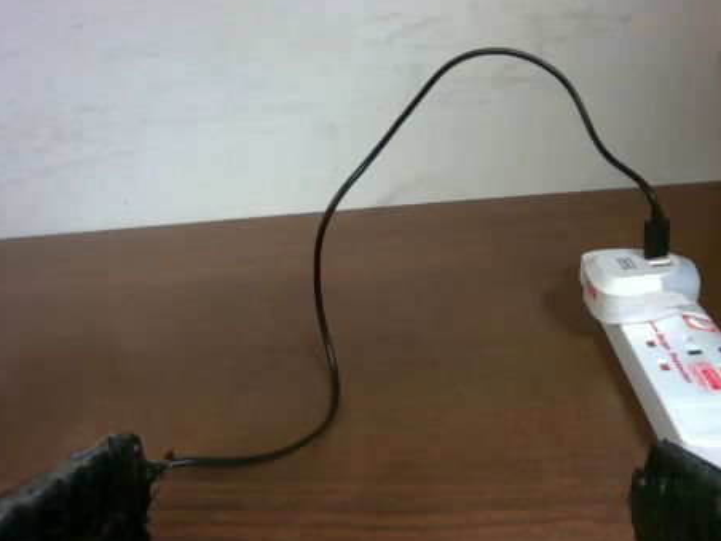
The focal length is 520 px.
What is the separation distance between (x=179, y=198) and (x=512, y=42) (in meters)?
0.419

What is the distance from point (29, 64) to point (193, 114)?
176 millimetres

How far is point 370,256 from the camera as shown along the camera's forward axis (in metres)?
0.520

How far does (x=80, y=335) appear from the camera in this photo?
463mm

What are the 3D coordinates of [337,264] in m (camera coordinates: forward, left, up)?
(0.515, 0.022, 0.006)

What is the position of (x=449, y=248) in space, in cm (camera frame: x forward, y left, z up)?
(51.5, -9.0, 2.2)

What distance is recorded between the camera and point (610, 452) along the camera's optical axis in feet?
0.922

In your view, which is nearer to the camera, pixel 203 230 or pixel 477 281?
pixel 477 281

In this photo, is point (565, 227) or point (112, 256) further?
point (112, 256)

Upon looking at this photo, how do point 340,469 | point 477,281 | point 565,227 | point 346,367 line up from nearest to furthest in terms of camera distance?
1. point 340,469
2. point 346,367
3. point 477,281
4. point 565,227

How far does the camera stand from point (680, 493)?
7.8cm

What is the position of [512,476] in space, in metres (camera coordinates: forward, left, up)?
(0.278, -0.084, -0.113)

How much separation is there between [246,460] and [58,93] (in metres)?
0.489

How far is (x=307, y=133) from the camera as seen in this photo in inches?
23.16

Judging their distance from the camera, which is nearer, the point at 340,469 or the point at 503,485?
the point at 503,485

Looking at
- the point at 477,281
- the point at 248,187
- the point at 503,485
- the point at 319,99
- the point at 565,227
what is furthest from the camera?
the point at 248,187

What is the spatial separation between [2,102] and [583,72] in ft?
2.086

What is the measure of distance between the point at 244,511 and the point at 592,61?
20.63 inches

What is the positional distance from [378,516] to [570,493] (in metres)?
0.102

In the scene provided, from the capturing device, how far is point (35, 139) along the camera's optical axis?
0.617 m

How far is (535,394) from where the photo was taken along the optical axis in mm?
327

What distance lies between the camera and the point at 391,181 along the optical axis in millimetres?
609

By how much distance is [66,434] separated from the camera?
0.358 metres
